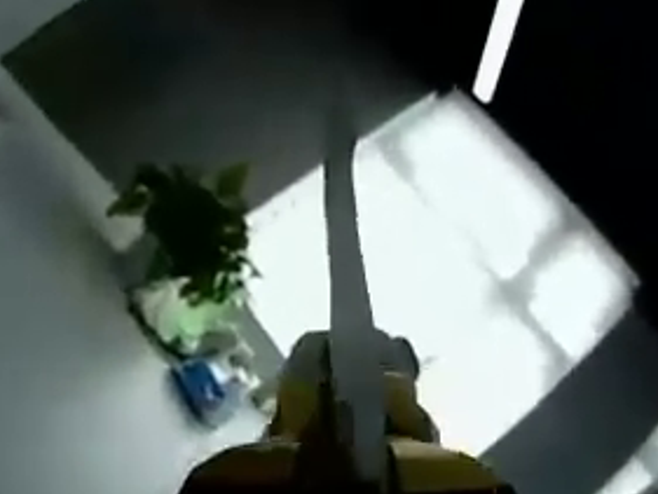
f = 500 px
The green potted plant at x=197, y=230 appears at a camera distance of 115.7 cm.
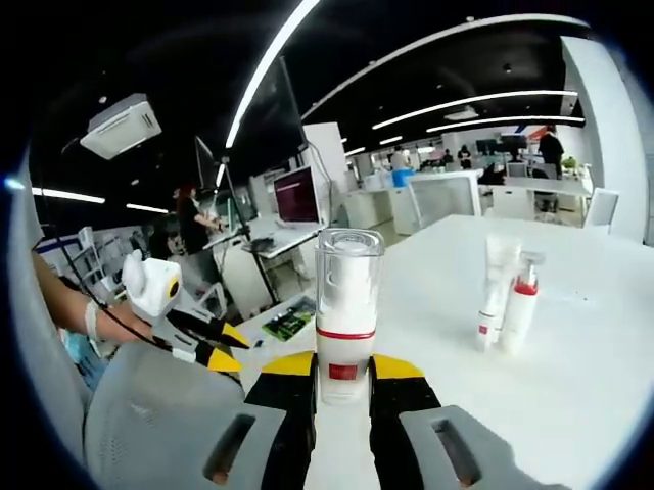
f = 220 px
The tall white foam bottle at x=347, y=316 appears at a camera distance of 9.4 cm.
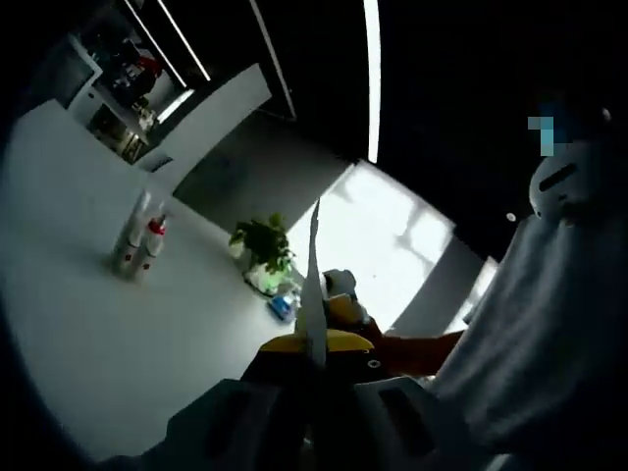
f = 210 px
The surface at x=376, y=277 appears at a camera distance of 241.7 cm.
